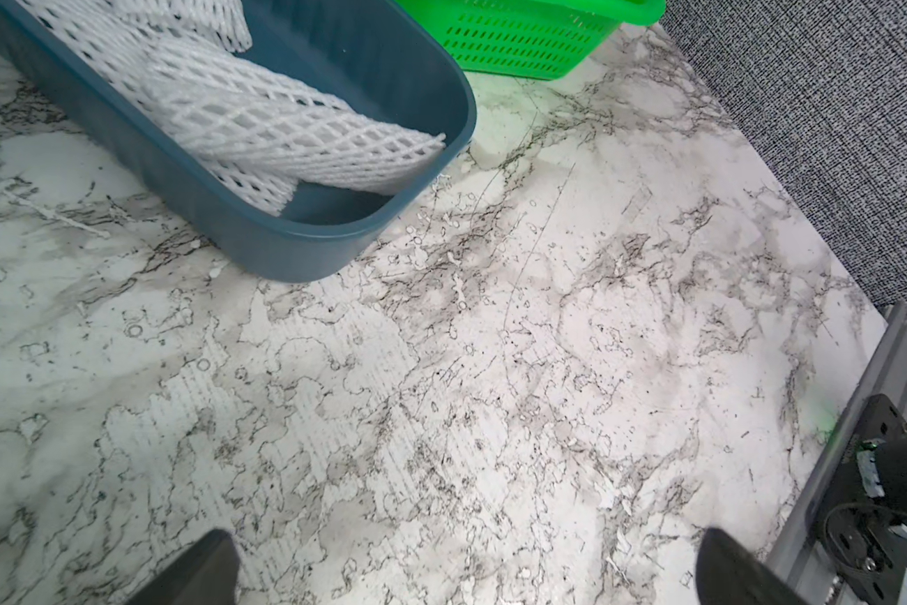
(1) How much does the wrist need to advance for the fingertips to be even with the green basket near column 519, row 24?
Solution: About 30.7 centimeters.
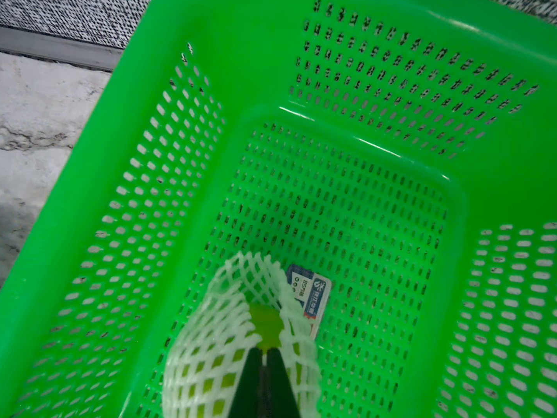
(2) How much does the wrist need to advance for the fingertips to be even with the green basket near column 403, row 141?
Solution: About 13.2 centimeters.
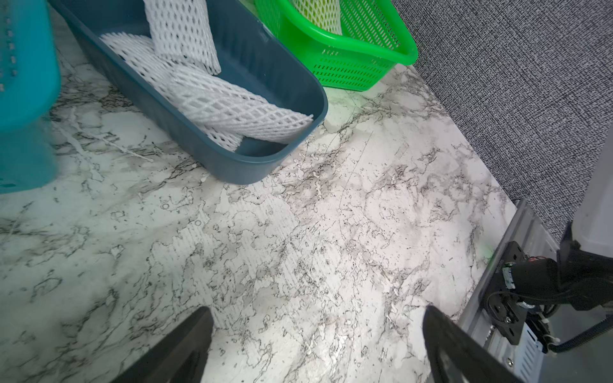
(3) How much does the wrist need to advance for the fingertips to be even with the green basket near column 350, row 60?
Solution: About 29.6 centimeters.
